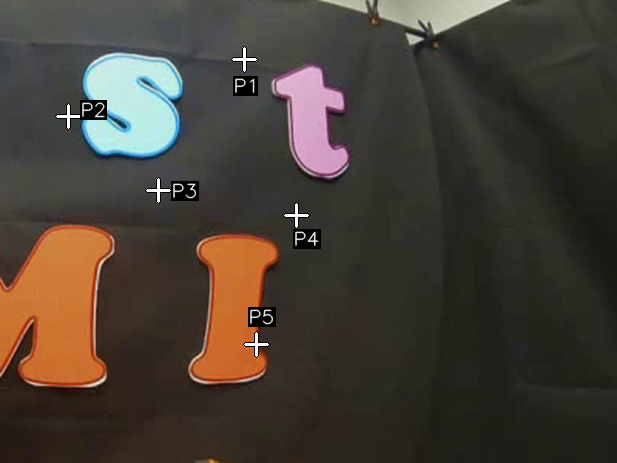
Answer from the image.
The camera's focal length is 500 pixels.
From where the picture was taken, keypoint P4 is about 1.029m away.
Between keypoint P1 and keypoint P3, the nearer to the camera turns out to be keypoint P3.
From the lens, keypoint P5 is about 0.939m away.
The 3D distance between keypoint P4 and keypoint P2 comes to 0.501m.
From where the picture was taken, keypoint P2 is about 0.817m away.
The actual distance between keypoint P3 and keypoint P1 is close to 0.415m.
